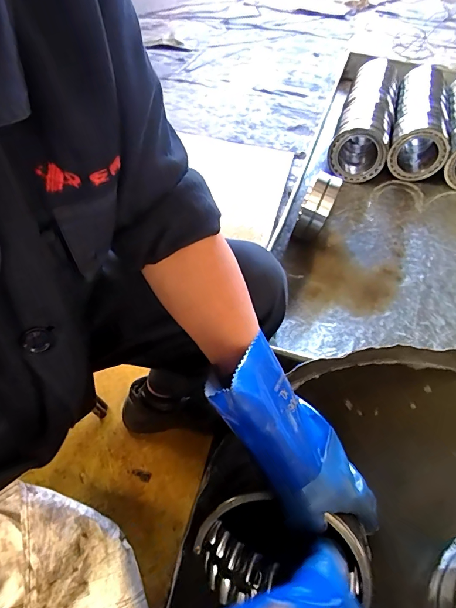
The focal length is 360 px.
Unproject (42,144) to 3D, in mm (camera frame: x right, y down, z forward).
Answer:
(-113, -97, 222)

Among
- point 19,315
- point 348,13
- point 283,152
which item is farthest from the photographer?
point 348,13

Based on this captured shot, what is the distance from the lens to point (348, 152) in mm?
1095

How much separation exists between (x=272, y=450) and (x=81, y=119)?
10.62 inches

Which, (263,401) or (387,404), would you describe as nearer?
(263,401)

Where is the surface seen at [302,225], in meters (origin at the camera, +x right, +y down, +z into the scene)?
(0.173, -0.183, 0.845)

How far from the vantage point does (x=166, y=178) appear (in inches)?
12.31

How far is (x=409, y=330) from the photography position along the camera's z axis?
779 mm

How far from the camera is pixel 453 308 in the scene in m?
0.817

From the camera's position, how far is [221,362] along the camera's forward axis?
0.340 m

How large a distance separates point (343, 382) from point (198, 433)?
14.19 inches

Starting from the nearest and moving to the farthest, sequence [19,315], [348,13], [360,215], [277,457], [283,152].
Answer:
[19,315]
[277,457]
[360,215]
[283,152]
[348,13]

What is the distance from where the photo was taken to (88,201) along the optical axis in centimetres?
25.6

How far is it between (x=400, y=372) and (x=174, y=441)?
1.506 ft

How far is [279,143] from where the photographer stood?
1.417m

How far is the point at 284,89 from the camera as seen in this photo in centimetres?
170.7

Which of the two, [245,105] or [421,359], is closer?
[421,359]

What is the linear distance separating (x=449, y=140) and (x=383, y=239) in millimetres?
360

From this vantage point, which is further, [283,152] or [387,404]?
[283,152]

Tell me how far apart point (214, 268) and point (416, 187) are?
999 mm

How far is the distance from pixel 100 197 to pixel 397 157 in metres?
1.060

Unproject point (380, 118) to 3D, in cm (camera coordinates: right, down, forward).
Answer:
(43.8, -53.2, 104.7)

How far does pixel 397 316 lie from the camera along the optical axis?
2.648 feet
